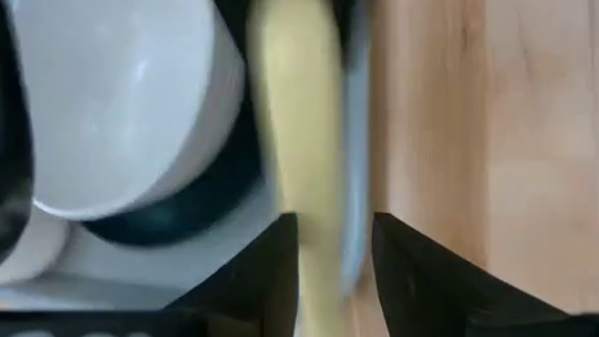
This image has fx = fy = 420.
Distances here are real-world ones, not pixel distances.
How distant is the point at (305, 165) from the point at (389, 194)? 12.5 cm
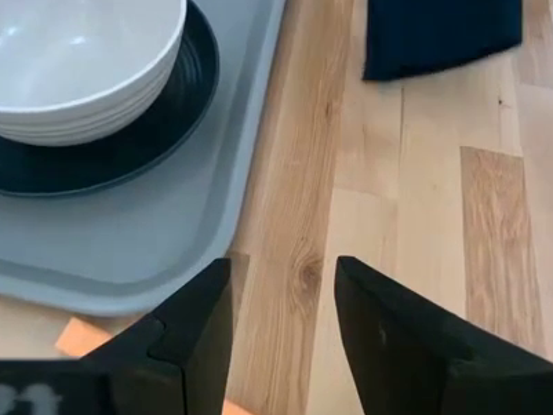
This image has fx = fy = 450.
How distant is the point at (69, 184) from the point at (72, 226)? 2.5 cm
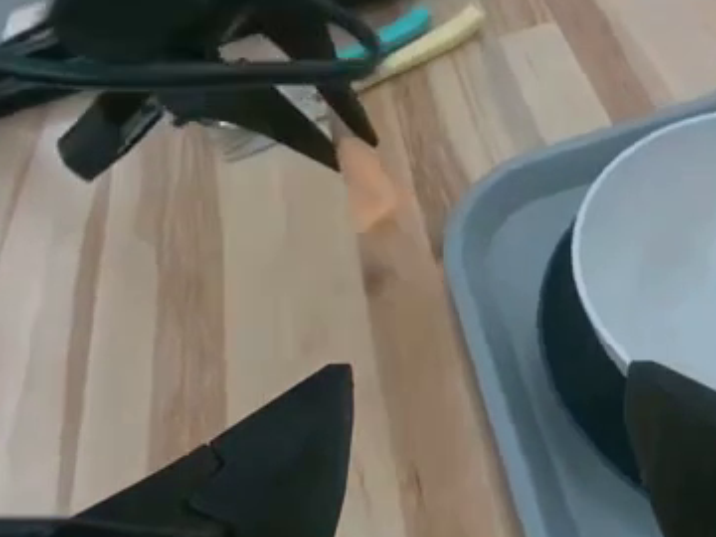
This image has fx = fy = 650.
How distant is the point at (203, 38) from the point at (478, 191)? 17.8 cm
